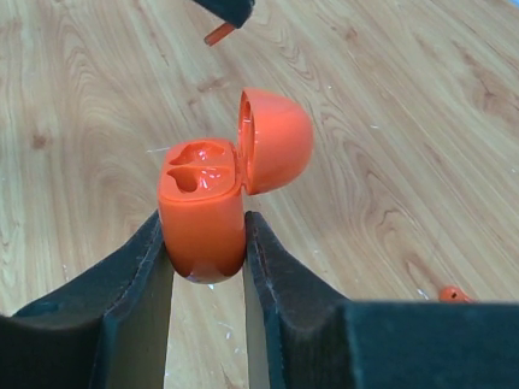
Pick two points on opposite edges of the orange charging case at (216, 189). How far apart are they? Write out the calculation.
Real size: about 4.7 cm
Endpoints: (171, 260), (278, 95)
Size in the image = sqrt((278 - 171)^2 + (260 - 95)^2) = 197 px
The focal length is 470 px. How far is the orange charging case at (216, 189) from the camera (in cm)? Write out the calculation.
Depth = focal length * real size / size in the image = 470 * 4.7 / 197 = 11.2 cm
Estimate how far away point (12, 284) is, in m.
0.32
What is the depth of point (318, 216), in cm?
37.3
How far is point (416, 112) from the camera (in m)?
0.46
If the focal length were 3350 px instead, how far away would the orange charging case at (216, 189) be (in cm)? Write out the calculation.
Depth = focal length * real size / size in the image = 3350 * 4.7 / 197 = 79.9 cm
